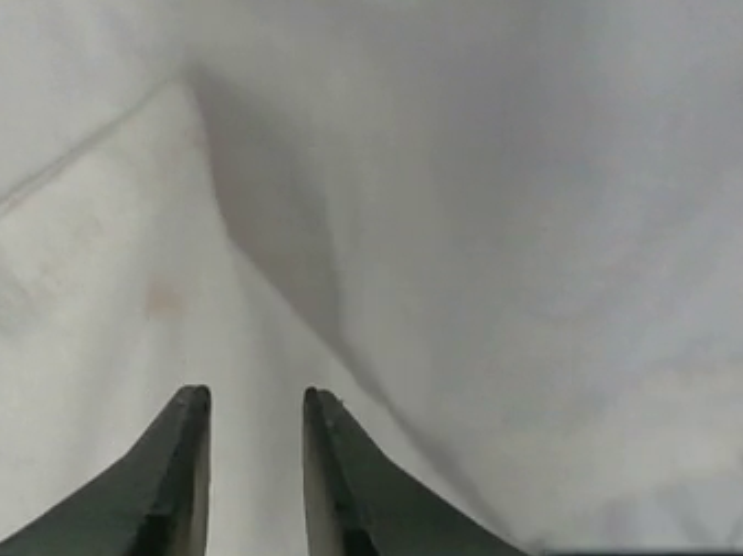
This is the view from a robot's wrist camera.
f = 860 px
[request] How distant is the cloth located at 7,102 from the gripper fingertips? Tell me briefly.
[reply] It measures 10.2 cm.
